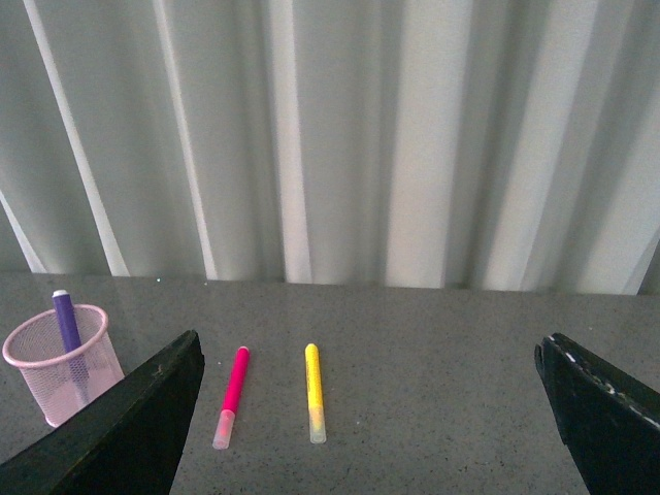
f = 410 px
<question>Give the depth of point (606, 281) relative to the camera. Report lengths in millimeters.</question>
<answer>627</answer>
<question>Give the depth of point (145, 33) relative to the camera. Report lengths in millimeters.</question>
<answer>526</answer>
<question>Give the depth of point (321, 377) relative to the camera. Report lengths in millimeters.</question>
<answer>478</answer>
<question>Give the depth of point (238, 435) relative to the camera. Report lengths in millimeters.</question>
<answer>411</answer>
